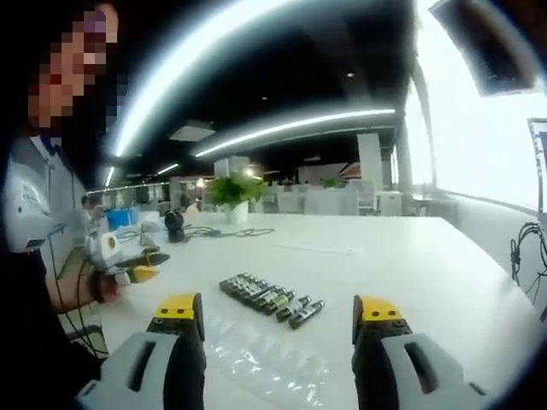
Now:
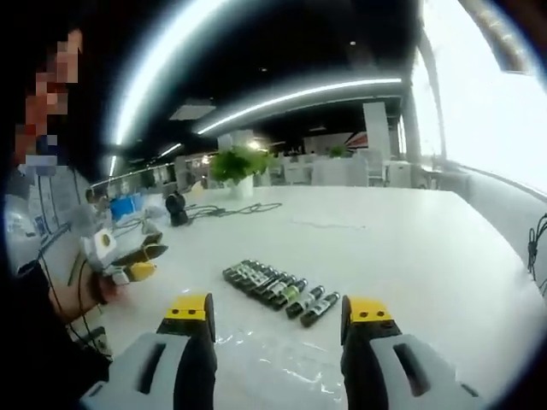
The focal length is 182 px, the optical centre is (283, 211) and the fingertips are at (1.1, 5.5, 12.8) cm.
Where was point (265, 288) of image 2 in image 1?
[258, 296]
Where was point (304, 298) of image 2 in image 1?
[293, 305]
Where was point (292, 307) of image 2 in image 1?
[282, 312]
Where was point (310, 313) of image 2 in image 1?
[298, 316]
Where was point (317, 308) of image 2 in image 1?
[304, 313]
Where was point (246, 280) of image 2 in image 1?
[241, 290]
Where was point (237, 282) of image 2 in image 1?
[232, 291]
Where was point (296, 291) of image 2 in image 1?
[285, 300]
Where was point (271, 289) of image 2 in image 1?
[263, 297]
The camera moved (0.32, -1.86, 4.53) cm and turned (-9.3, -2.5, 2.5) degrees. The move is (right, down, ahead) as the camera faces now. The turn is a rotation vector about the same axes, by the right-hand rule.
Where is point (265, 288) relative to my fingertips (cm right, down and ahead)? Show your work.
In image 1: (258, 296)
Lens distortion: too large to triangulate
Depth: about 26.6 cm
Right of the camera: about -2.9 cm
Down from the camera: about 12.1 cm
From the fingertips = (right, down, depth) - fingertips = (-2.9, 12.1, 26.6) - (1.1, 5.5, 12.8) = (-4.0, 6.6, 13.8) cm
If I closed now, would that point be between the fingertips? no
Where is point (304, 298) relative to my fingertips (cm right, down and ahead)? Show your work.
In image 1: (293, 305)
Lens distortion: too large to triangulate
Depth: about 23.5 cm
Right of the camera: about 3.0 cm
Down from the camera: about 12.4 cm
From the fingertips = (right, down, depth) - fingertips = (3.0, 12.4, 23.5) - (1.1, 5.5, 12.8) = (1.9, 6.9, 10.7) cm
If I closed now, would that point be between the fingertips? no
